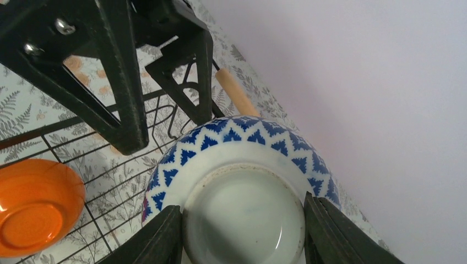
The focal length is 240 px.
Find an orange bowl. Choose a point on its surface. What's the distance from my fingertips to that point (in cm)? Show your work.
Where the fingertips would meet: pixel (239, 218), depth ≈ 9.5 cm
Orange bowl: pixel (41, 185), depth ≈ 26.0 cm
Forward = object depth − fingertip depth = 26.0 − 9.5 = 16.5 cm
Right of the fingertips ≈ -21.7 cm
Down from the fingertips ≈ 2.3 cm
Straight-line distance = √(forward² + right² + down²) = √(16.5² + (-21.7)² + 2.3²) = 27.4 cm
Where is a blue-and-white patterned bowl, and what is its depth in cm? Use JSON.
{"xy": [240, 139], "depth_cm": 10.8}
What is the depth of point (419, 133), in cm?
40.8
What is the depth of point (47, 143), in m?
0.358
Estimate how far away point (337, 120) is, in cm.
51.2
